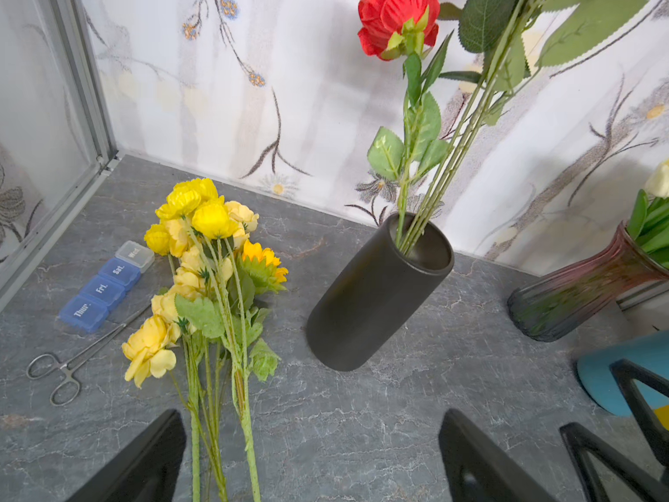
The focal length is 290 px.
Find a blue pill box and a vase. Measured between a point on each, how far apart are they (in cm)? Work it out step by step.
Blue pill box: at (116, 270), depth ≈ 36.1 cm
Vase: at (384, 282), depth ≈ 26.7 cm
Difference across the image ≈ 30.6 cm
Depth difference = 36.1 - 26.7 = 9.4 cm
Straight-line distance = √(difference across the image² + depth difference²) = √(30.6² + 9.4²) = 32.0 cm
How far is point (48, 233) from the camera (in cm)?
38.6
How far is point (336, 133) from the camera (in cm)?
48.5
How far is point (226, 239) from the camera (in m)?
0.373
